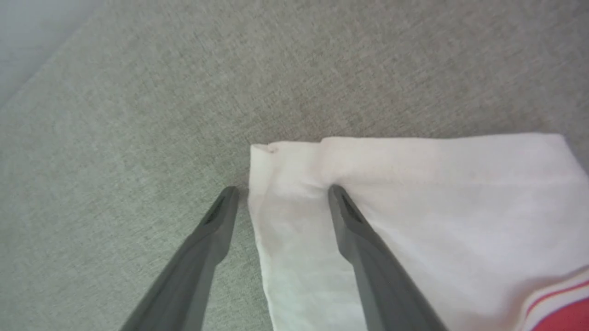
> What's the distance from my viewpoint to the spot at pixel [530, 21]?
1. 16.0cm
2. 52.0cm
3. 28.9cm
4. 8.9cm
4.
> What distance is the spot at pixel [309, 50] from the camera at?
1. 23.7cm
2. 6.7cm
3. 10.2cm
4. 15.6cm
3.
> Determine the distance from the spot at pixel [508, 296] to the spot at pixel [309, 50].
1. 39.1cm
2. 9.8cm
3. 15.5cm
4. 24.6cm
3.
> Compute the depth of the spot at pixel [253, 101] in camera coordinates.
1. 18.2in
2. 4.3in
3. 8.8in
2.
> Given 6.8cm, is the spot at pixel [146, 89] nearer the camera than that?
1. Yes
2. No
2.
